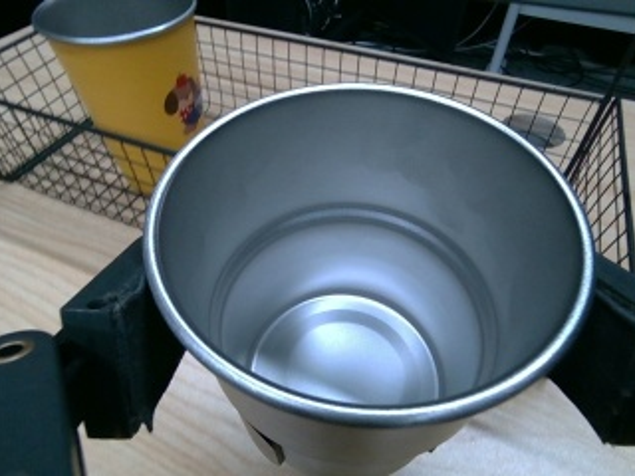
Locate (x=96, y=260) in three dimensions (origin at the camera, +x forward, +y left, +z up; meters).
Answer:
(0.260, 0.133, -0.014)

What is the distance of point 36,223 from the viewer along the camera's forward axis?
0.281 metres

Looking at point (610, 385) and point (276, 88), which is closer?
point (610, 385)

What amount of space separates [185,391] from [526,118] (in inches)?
13.21

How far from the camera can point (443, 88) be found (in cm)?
39.5

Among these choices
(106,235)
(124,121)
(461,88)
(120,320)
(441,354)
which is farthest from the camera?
(461,88)

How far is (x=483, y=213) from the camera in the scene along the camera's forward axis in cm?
9.3

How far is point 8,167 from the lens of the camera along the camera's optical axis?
0.319 meters

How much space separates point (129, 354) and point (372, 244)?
0.071 meters

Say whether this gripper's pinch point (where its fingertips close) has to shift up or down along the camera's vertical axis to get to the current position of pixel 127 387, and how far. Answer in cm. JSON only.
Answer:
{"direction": "down", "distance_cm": 1.7}

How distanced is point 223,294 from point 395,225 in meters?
0.047

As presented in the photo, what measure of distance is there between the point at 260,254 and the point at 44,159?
296mm

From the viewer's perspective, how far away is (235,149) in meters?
0.088

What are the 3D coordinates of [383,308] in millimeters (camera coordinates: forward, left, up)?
(129, -20, -21)

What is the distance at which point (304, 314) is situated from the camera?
0.426 feet

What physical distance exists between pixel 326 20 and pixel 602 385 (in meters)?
1.878

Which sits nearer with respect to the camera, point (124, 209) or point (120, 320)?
point (120, 320)

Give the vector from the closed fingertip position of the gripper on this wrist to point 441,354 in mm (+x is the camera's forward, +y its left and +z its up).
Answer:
(0, -24, -24)

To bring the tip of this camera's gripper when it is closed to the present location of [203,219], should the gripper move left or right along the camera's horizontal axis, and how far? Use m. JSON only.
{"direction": "left", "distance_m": 0.031}

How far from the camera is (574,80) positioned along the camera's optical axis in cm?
167.6

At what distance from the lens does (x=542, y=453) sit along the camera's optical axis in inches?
7.35

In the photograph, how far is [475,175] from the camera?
0.300 ft

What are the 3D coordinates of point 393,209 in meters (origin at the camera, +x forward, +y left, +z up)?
(0.109, -0.019, 0.007)

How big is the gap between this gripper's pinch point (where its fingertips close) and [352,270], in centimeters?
1.4

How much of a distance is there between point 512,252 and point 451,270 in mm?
20

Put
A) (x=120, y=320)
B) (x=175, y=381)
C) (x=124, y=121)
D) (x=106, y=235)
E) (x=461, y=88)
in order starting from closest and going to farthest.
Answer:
(x=120, y=320), (x=175, y=381), (x=124, y=121), (x=106, y=235), (x=461, y=88)

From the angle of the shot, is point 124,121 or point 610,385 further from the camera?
point 124,121
